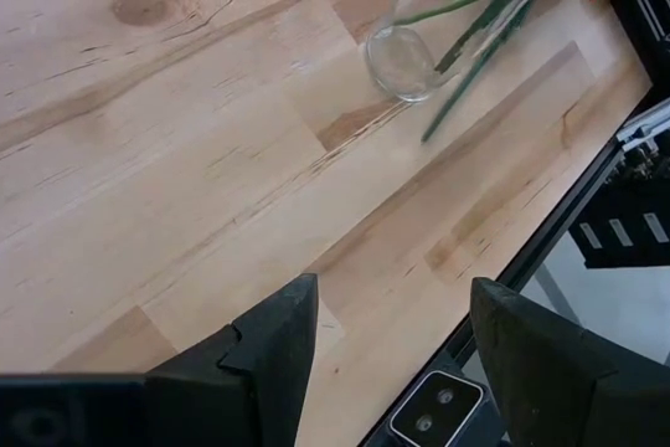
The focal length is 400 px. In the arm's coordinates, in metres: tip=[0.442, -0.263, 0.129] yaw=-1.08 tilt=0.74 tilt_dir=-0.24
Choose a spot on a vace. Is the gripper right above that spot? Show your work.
Vace: at (401, 61)
Where the gripper would land: (267, 298)
Offset right in the picture ~ 0.082 m
Offset up in the picture ~ 0.156 m
Picture right, in the arm's axes = (cos(yaw), sin(yaw)) = (cos(-1.08), sin(-1.08)) = (0.471, -0.882)
Picture up, in the arm's axes = (-sin(yaw), cos(yaw)) = (0.882, 0.471)
Move = offset right * picture right + offset up * picture up = 0.082 * (0.471, -0.882) + 0.156 * (0.882, 0.471) = (0.176, 0.001) m
New position = tip + move = (0.442, -0.263) + (0.176, 0.001) = (0.618, -0.262) m
Distance to move = sqrt(0.176**2 + 0.001**2) = 0.176 m
Lined up (within 0.02 m)? 0.176 >= 0.02, so no
